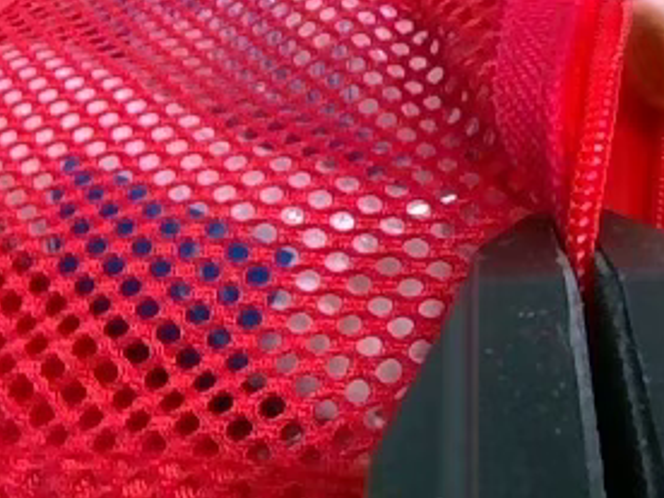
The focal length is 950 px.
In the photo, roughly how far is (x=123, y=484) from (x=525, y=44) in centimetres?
6.0

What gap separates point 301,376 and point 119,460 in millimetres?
19

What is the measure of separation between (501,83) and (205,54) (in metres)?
0.053

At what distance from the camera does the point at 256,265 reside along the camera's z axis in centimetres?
11.1

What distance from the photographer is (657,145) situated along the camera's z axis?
123 mm

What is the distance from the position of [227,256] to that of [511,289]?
48mm

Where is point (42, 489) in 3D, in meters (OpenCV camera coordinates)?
(-0.026, 0.022, 0.096)

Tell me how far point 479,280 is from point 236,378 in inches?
1.41

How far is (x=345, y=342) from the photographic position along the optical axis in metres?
0.101

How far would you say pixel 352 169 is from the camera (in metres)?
0.119

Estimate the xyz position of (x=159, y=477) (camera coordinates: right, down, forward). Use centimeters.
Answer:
(-1.5, 2.1, 9.4)

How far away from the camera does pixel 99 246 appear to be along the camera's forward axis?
0.117m

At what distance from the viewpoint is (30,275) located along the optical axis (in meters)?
0.117

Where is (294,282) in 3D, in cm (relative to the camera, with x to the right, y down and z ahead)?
(-0.4, 0.4, 10.8)

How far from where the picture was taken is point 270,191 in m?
0.119

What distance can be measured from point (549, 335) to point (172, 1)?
10.3cm

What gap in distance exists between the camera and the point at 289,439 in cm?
9.5

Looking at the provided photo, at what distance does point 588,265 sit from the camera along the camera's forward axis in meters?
0.077
